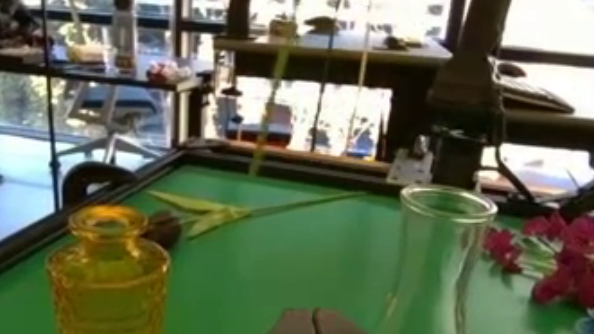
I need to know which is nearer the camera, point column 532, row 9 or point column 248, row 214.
Point column 248, row 214.
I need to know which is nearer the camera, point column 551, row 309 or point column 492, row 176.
Point column 551, row 309.
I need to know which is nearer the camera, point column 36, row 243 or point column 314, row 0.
Point column 36, row 243.
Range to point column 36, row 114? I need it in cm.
Roughly 368.7 centimeters.
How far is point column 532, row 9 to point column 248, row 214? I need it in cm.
Roughly 326.4 centimeters.
